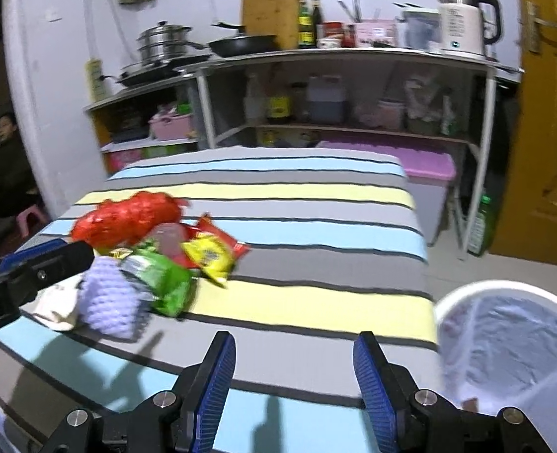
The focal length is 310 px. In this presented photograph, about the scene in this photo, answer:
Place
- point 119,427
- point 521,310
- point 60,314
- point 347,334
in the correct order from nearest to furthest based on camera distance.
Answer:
point 119,427 → point 347,334 → point 60,314 → point 521,310

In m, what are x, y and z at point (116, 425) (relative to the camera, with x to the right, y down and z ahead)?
(-0.046, 0.053, 0.062)

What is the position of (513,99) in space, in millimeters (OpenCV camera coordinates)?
(900, -535, 857)

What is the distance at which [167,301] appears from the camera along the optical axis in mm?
236

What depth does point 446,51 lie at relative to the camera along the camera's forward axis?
2.317 feet

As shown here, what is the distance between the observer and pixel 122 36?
1368 mm

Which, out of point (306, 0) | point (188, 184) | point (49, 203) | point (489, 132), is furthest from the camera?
point (49, 203)

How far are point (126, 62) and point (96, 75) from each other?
28.9cm

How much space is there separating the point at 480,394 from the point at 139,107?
1.70m

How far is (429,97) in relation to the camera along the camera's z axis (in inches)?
39.65

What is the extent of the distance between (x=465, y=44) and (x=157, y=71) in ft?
3.75

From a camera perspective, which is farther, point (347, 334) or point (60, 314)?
point (60, 314)

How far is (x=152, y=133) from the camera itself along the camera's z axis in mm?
1301

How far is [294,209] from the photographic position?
14.68 inches

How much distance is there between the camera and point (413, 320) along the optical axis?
208mm

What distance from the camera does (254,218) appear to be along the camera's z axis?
1.200ft

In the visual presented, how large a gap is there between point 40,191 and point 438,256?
1.92 m

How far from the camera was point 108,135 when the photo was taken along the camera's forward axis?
144.5cm

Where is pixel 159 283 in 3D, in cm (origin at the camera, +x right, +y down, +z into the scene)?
(-9.9, 4.5, 23.6)

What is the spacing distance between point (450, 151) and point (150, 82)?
1.33 m

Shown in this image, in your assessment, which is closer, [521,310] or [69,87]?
[521,310]

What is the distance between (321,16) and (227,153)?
3.350 ft

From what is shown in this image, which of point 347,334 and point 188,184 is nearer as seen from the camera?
point 347,334
